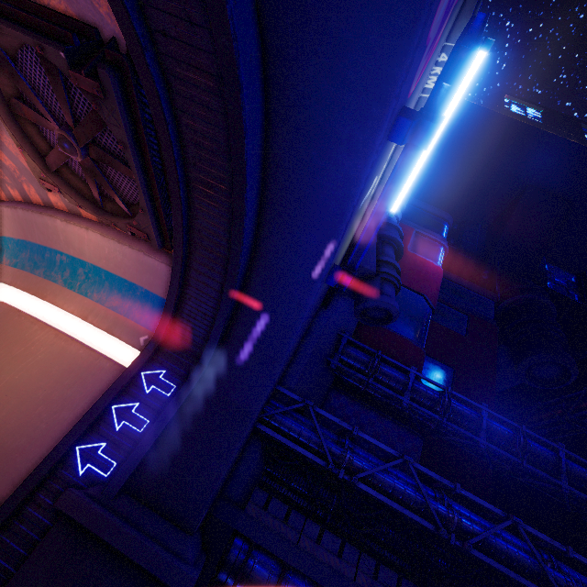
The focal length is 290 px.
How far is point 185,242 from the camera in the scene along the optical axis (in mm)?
9812

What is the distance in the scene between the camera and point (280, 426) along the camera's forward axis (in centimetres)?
1333

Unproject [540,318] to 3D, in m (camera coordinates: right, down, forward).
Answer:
(33.29, 3.40, 39.53)

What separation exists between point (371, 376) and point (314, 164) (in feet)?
53.4

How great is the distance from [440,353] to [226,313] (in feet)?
97.9

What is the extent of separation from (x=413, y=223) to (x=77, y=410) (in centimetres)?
3323

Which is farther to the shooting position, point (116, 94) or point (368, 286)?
point (368, 286)

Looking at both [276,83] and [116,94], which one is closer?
[276,83]

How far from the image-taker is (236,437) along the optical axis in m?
10.5

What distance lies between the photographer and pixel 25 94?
8766 millimetres

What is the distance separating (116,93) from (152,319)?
27.0 feet

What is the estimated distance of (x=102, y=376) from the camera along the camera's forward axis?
11.5m

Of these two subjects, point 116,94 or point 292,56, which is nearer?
point 292,56

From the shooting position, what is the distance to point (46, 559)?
25.3 feet

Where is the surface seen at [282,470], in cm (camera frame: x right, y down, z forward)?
(-57, 875, 1455)

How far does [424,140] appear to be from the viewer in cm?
612

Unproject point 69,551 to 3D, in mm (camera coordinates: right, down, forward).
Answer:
(-6017, 6928, 7875)

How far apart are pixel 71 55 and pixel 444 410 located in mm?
23117

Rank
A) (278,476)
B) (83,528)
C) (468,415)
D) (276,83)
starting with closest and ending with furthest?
(276,83)
(83,528)
(278,476)
(468,415)

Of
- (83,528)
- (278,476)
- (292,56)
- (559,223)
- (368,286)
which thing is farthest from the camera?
(559,223)

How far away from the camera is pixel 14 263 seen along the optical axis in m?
15.3

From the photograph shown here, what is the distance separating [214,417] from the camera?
10750 millimetres

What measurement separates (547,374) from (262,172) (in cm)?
4488
